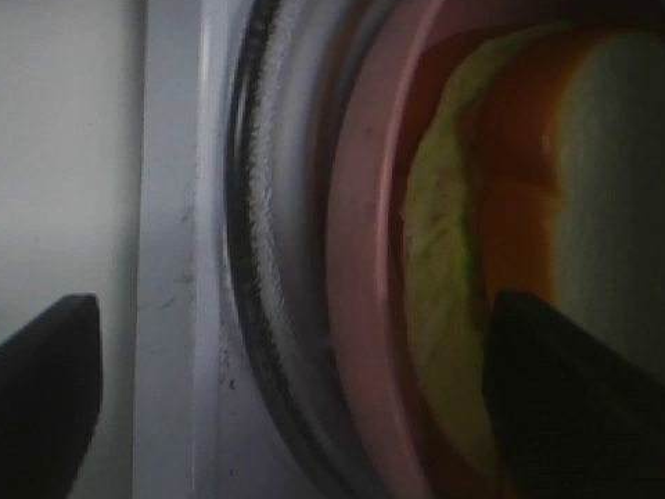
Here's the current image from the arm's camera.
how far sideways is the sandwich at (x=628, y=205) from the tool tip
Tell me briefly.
I'd say 9.7 cm right.
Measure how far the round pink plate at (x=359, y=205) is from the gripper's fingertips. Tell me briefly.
That's about 4.7 cm.
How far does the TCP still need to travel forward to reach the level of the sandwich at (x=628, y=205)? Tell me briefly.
Close to 8.0 cm.
